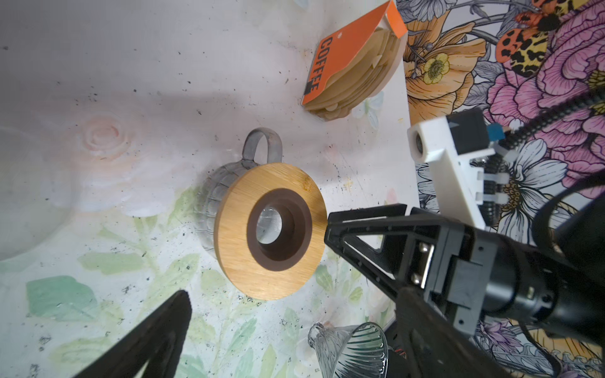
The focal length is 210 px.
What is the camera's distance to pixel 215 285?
242 millimetres

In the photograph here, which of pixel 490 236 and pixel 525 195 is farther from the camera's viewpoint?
pixel 525 195

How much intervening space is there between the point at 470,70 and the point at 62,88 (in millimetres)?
670

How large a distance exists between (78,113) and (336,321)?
1.342 feet

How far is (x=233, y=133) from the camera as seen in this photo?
261 mm

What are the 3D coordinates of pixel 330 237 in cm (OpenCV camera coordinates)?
(2.8, 4.2, 17.1)

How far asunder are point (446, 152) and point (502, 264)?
8.2 cm

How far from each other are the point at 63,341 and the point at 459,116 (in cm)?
35.8

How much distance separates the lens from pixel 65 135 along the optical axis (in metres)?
0.18

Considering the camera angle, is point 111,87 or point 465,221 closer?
point 465,221

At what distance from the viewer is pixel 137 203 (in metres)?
0.20

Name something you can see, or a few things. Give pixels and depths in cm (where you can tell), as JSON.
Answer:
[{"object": "coffee filters", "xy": [360, 74], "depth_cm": 29.7}, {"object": "dripper", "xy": [353, 350]}]

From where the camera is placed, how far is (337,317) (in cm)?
35.3

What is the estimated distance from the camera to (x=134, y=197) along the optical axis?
20.3 centimetres

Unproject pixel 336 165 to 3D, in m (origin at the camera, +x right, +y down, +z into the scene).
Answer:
(0.071, -0.026, 0.363)

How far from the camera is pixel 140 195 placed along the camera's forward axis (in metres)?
0.21

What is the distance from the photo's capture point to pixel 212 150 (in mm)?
245

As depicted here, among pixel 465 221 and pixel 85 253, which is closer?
pixel 465 221
